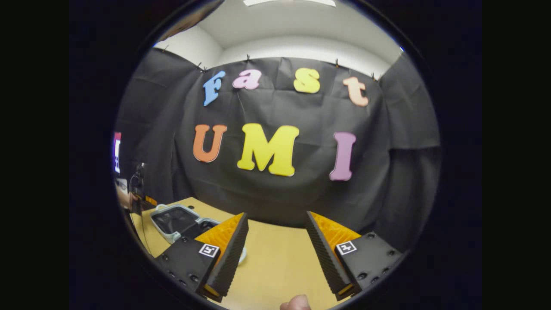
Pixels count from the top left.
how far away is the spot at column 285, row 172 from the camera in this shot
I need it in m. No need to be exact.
0.79 m.
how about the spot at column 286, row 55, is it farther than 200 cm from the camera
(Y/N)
N.
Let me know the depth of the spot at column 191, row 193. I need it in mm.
965 mm.
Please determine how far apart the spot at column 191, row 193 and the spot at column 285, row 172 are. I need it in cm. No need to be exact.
86 cm.
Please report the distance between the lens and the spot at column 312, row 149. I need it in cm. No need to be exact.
78 cm.
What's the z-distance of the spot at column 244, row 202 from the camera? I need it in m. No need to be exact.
0.83 m.
